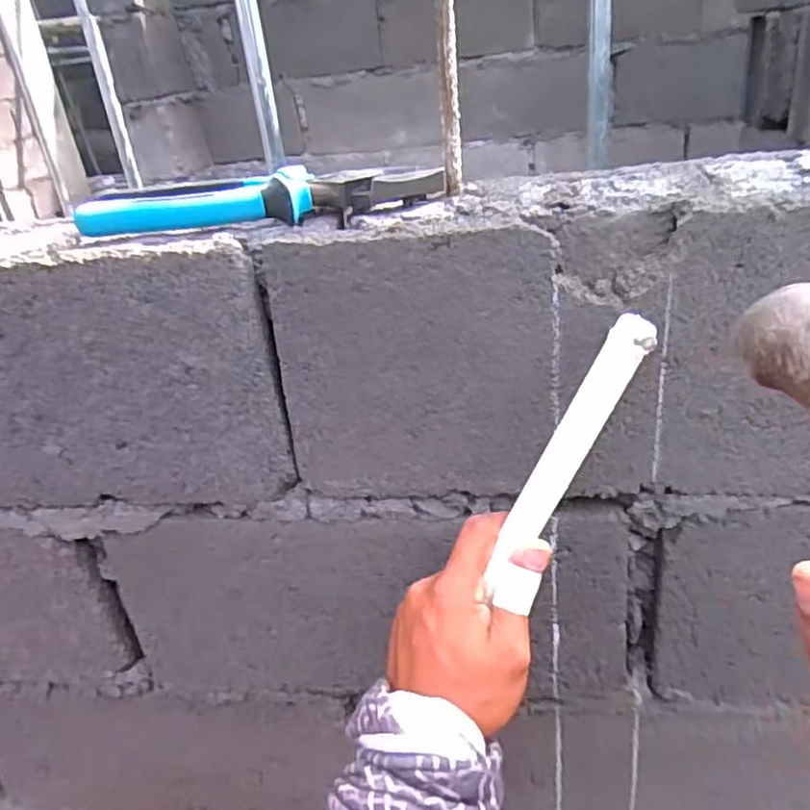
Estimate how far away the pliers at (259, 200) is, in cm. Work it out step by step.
Edge pixels: (78, 207), (445, 188)
True size across the line of sight ≈ 23.8 cm
Apparent size = √((445 - 78)² + (207 - 188)²) = 367 px
Focal length ≈ 690 px
Depth = focal length · true size / apparent size = 690 · 23.8 / 367 = 44.7 cm
